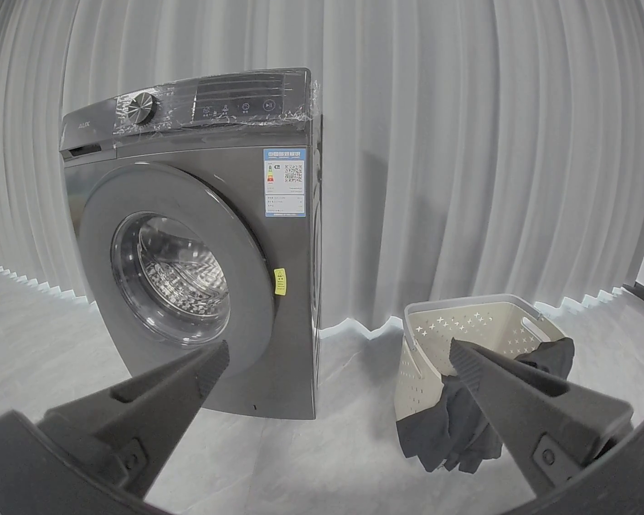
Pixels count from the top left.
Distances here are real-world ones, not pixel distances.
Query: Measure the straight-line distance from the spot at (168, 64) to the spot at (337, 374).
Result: ~129.9 centimetres.
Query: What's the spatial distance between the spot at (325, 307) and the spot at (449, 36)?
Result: ~111.5 centimetres.
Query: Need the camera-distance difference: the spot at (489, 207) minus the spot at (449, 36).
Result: ~23.3 centimetres.
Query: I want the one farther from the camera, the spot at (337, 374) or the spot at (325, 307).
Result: The spot at (325, 307).
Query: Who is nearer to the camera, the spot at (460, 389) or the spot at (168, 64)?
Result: The spot at (460, 389).
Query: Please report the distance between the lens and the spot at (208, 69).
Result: ~64.1 centimetres.
